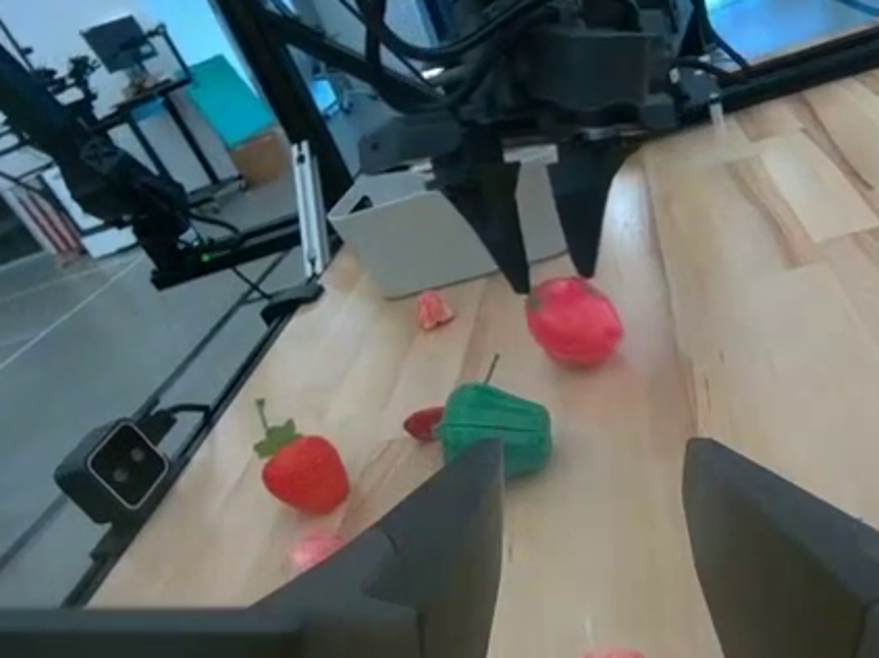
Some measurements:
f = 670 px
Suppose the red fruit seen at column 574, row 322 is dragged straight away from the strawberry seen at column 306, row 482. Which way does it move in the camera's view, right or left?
right
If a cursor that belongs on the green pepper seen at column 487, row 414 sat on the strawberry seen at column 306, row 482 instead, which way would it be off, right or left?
left
